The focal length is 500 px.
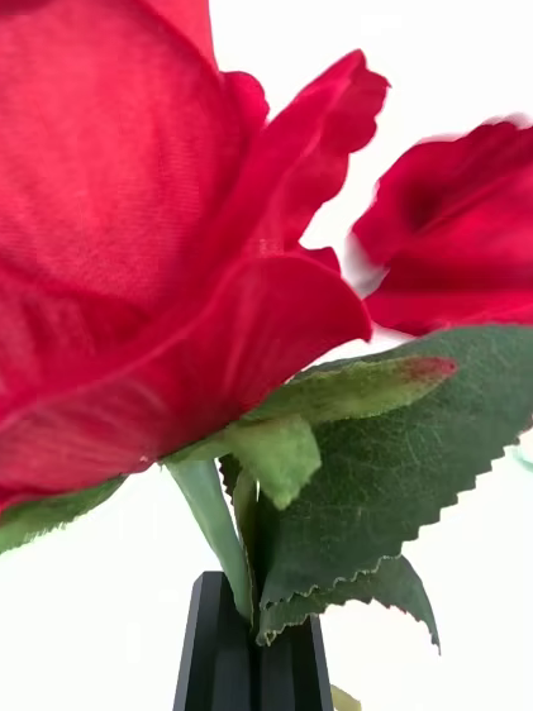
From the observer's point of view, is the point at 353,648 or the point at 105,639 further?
the point at 353,648

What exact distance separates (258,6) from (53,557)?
0.621ft

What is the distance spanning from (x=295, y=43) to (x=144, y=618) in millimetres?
200

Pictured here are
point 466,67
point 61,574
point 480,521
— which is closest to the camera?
point 61,574

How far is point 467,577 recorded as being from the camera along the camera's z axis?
20.8cm

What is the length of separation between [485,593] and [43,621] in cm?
17.2

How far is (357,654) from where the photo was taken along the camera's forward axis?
0.196 metres

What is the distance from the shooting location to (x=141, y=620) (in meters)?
0.168

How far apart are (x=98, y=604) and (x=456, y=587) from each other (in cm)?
14.1

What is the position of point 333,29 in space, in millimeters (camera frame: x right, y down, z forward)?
(23, -111, 164)

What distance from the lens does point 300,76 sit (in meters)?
0.163

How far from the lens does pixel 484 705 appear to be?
21.8cm

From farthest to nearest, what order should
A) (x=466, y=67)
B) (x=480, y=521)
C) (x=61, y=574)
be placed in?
1. (x=480, y=521)
2. (x=466, y=67)
3. (x=61, y=574)

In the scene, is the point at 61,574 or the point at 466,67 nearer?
the point at 61,574

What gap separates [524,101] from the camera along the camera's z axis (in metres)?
0.190

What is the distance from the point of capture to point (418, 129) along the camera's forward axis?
178 mm

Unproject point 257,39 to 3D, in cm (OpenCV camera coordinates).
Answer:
(-0.3, -10.3, 15.7)

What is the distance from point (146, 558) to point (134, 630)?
0.084ft

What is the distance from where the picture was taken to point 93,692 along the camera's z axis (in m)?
0.167

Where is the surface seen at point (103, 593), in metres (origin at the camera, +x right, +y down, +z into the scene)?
(-0.054, 0.078, 0.164)

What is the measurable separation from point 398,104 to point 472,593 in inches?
7.73

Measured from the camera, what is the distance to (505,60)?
0.609 feet

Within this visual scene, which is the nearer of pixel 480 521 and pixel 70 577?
pixel 70 577
